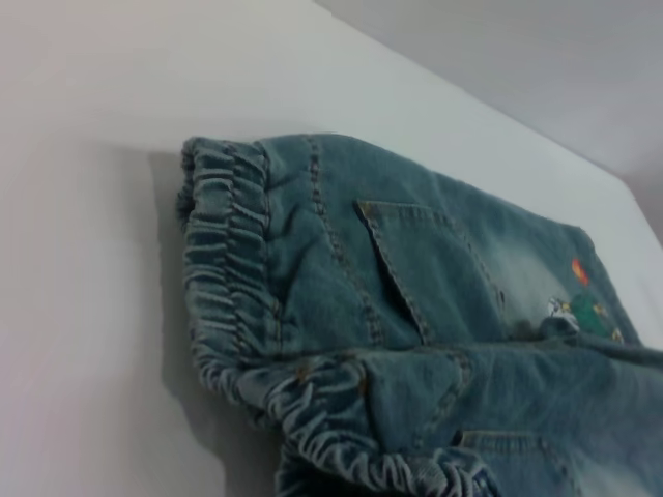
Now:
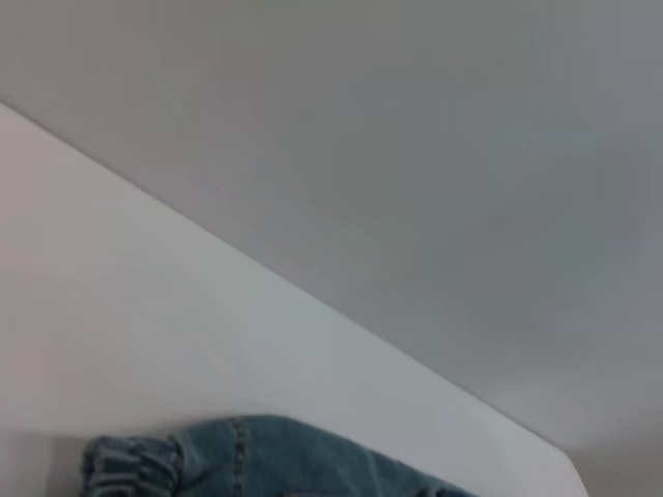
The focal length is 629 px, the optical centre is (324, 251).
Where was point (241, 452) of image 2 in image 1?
[316, 164]
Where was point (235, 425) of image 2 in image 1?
[309, 139]
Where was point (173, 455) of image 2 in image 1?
[261, 157]
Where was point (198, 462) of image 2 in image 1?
[282, 166]
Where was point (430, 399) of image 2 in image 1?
[485, 131]
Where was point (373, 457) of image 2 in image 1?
[435, 176]
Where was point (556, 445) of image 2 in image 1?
[612, 174]
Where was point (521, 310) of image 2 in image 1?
[577, 26]
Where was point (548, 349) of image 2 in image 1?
[605, 69]
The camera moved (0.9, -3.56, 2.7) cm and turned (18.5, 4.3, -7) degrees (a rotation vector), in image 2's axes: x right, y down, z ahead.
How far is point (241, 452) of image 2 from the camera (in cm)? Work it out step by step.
In image 1: (316, 164)
Lens distortion: small
With the camera's turn undone = (316, 164) rotated by (-18.5, -4.3, 7) degrees = (266, 365)
Shift in y = 365 − 452 = -87 px
Pixels from centre = 365 − 251 = 114 px
Depth = (focal length × move down − pixels from centre × move ahead) / shift = (629 × (-3.56) − 114 × 2.7) / (-87) = (-2239.24 − 307.8) / (-87) = -2547.04 / (-87) = 29.3 cm
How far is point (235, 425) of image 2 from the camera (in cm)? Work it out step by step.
In image 1: (309, 139)
Lens distortion: small
With the camera's turn undone = (309, 139) rotated by (-18.5, -4.3, 7) degrees = (263, 340)
Shift in y = 340 − 425 = -85 px
Pixels from centre = 340 − 251 = 89 px
Depth = (focal length × move down − pixels from centre × move ahead) / shift = (629 × (-3.56) − 89 × 2.7) / (-85) = (-2239.24 − 240.3) / (-85) = -2479.54 / (-85) = 29.2 cm
